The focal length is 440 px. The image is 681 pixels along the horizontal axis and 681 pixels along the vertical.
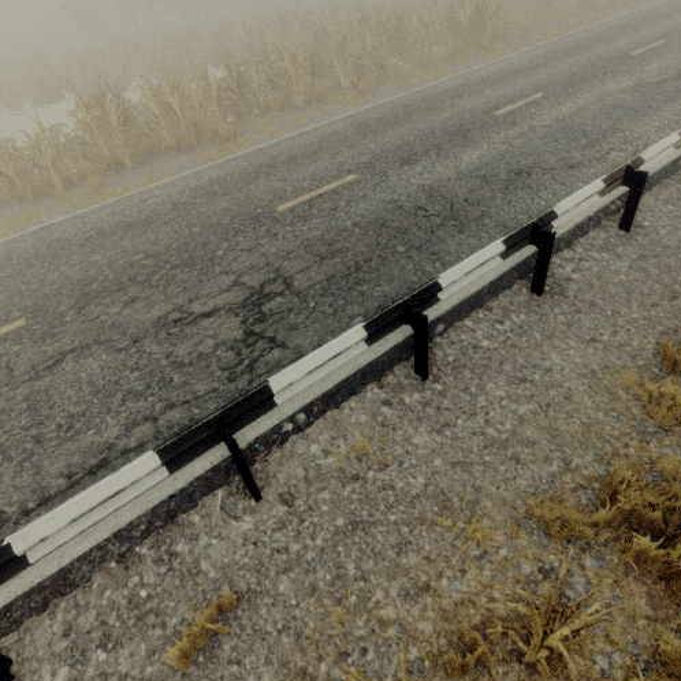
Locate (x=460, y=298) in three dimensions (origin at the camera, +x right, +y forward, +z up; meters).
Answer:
(1.45, 5.36, 0.53)

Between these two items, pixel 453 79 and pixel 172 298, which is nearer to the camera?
pixel 172 298

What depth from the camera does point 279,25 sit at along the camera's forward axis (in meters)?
20.1

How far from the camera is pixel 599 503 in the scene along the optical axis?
3.63 m

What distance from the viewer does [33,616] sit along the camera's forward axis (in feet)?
11.3

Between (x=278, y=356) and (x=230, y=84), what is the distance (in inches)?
432

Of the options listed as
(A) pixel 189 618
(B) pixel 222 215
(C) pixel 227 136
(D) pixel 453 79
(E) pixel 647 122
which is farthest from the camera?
(D) pixel 453 79

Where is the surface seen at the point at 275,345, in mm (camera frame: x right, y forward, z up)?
(-756, 5052, -39)

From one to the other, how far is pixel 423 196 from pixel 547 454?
4.70 metres

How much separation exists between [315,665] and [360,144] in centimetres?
896

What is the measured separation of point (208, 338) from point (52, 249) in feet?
14.4

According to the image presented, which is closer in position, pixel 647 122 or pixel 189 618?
pixel 189 618

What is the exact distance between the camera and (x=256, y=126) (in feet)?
39.4

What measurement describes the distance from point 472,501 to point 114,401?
12.1 feet

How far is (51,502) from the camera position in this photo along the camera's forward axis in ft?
12.9

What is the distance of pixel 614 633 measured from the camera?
3017mm

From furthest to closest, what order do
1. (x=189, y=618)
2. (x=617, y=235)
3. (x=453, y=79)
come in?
(x=453, y=79)
(x=617, y=235)
(x=189, y=618)

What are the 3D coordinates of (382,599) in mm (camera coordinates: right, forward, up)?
(293, 3324, -1846)

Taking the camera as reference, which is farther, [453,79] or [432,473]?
[453,79]

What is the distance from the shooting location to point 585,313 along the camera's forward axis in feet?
16.9

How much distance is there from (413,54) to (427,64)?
3.43 feet

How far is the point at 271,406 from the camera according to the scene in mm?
3838

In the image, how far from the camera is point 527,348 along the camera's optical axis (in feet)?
16.0
